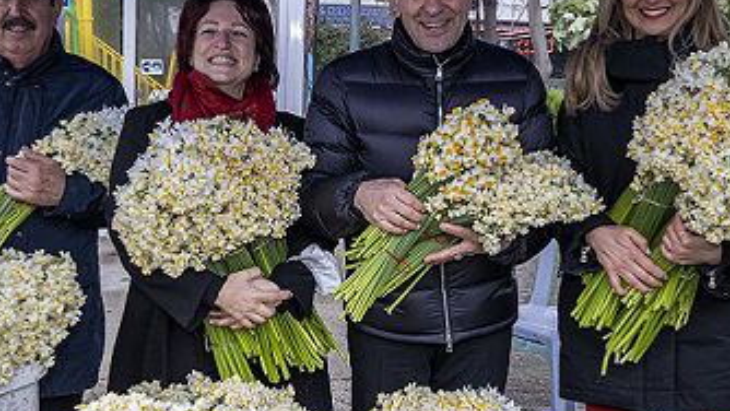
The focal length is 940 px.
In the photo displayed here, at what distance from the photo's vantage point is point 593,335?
2765mm

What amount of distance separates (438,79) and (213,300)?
913mm

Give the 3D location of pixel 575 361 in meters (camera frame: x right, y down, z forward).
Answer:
(0.63, 0.46, 2.80)

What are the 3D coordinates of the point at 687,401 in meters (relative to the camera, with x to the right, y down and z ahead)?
(0.91, 0.55, 2.67)

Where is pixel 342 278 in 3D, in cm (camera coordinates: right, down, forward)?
(-7, 22, 286)

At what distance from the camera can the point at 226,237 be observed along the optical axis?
2.35m

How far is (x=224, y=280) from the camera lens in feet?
8.09

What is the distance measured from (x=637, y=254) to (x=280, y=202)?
937 mm

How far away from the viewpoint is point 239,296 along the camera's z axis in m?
2.45

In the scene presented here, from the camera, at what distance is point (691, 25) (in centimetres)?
277

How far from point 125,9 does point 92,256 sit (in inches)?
247

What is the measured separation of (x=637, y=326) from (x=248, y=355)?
3.47 feet

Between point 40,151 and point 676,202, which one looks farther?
point 40,151

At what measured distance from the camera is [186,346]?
2788 mm

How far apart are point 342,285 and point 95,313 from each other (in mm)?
1220

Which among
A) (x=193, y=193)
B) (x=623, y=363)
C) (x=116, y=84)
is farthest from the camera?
(x=116, y=84)

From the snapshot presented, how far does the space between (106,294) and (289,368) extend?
20.1 feet

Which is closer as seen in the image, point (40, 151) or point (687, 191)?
point (687, 191)

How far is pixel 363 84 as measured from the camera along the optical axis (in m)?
2.77

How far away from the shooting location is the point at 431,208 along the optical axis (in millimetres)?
2365

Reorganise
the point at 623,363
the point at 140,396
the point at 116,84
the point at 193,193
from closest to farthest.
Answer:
the point at 140,396 < the point at 193,193 < the point at 623,363 < the point at 116,84

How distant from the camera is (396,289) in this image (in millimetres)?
2646

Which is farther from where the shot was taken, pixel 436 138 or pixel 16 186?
pixel 16 186
